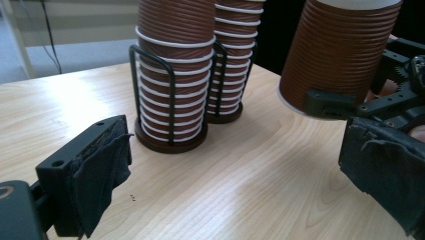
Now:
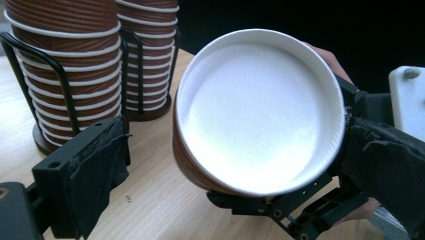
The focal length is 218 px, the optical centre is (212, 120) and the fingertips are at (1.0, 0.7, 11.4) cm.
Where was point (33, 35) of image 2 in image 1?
[156, 46]
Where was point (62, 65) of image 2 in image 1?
[173, 69]
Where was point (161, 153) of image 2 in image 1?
[236, 153]
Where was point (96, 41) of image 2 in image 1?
[198, 50]
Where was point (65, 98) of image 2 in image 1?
[170, 97]
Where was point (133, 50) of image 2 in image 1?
[219, 59]
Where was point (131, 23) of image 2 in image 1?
[220, 36]
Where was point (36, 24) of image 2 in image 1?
[159, 37]
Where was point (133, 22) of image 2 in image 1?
[222, 35]
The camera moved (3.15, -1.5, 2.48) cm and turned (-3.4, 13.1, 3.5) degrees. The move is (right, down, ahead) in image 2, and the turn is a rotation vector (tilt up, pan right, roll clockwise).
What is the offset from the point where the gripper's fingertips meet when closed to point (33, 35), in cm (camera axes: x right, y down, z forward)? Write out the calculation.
In image 1: (156, 46)
Lens distortion: small
Corrected for the turn = (156, 46) rotated by (3.4, -13.1, -3.5) degrees = (91, 29)
Disparity in x = 91 - 33 = 58 px
Pixels from centre = 91 - 212 = -121 px
Depth = (focal length × move right - pixels from centre × move ahead) / disparity = (218 × 3.15 - (-121) × 2.48) / 58 = (686.7 - (-300.08)) / 58 = 986.78 / 58 = 17.0 cm
Right of the camera ≈ -14.1 cm
Down from the camera ≈ -6.7 cm
From the fingertips = (right, down, depth) - fingertips = (-14.1, -6.7, 17.0) - (1.0, 0.7, 11.4) = (-15.1, -7.4, 5.6) cm
Between the fingers? no
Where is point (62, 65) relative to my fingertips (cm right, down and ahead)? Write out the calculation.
In image 1: (173, 69)
Lens distortion: small
Corrected for the turn = (173, 69) rotated by (3.4, -13.1, -3.5) degrees = (113, 55)
Disparity in x = 113 - 62 = 51 px
Pixels from centre = 113 - 212 = -99 px
Depth = (focal length × move right - pixels from centre × move ahead) / disparity = (218 × 3.15 - (-99) × 2.48) / 51 = (686.7 - (-245.52)) / 51 = 932.22 / 51 = 18.3 cm
Right of the camera = (x - centre x) × depth / focal length = (62 - 212) × 18.3 / 218 = -12.6 cm
Down from the camera = (y - centre y) × depth / focal length = (65 - 120) × 18.3 / 218 = -4.6 cm
From the fingertips = (right, down, depth) - fingertips = (-12.6, -4.6, 18.3) - (1.0, 0.7, 11.4) = (-13.6, -5.3, 6.9) cm
Between the fingers? no
